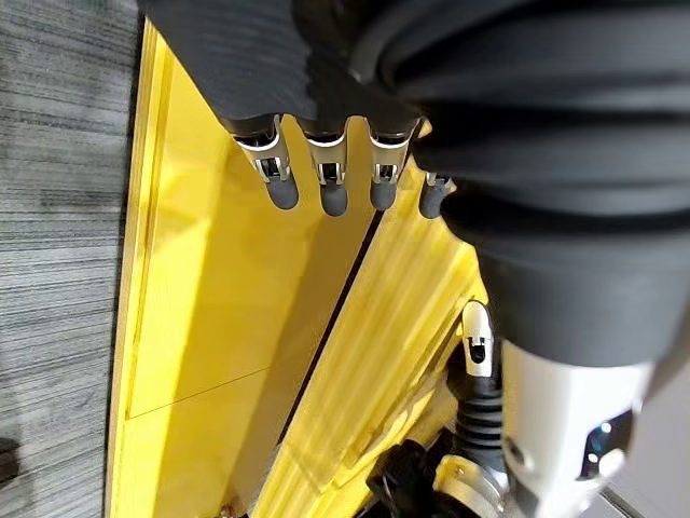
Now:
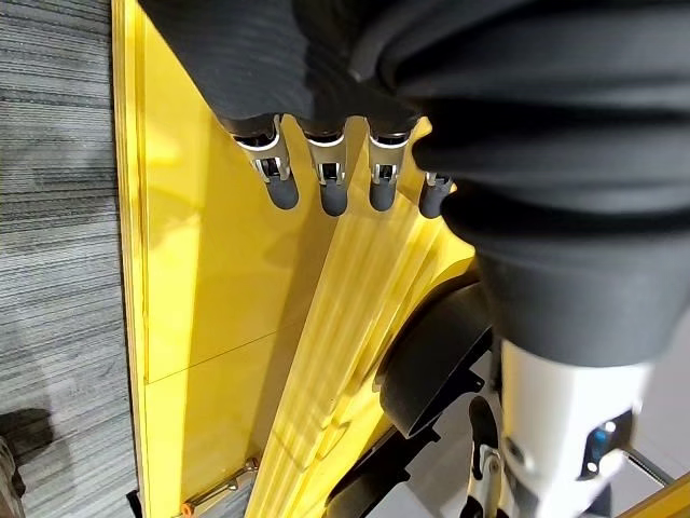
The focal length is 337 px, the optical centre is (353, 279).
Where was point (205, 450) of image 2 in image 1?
[180, 495]
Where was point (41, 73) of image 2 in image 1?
[63, 99]
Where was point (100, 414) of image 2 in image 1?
[72, 449]
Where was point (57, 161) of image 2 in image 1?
[67, 183]
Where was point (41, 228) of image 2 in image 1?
[40, 248]
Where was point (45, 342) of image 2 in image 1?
[26, 367]
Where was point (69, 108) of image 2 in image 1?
[86, 133]
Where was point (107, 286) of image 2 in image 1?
[98, 311]
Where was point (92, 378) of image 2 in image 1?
[68, 408]
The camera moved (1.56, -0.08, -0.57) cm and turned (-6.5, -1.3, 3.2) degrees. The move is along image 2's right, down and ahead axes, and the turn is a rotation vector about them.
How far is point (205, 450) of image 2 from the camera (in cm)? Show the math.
Same point in image 1: (180, 495)
Lens distortion: small
Corrected for the turn = (180, 495) rotated by (6.5, 1.3, -3.2) degrees = (210, 451)
Disparity in x = 210 - 205 = 5 px, too small to triangulate
Depth ~ 85.1 cm
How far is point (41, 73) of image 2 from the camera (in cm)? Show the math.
Same point in image 1: (63, 99)
Lens distortion: small
Corrected for the turn = (63, 99) rotated by (6.5, 1.3, -3.2) degrees = (46, 68)
Disparity in x = 46 - 41 = 5 px, too small to triangulate
Depth ~ 42.2 cm
